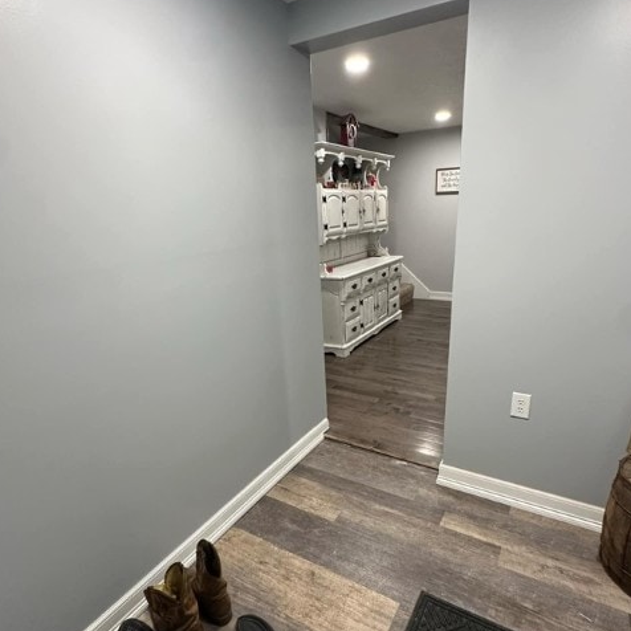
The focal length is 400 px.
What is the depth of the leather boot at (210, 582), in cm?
141.3
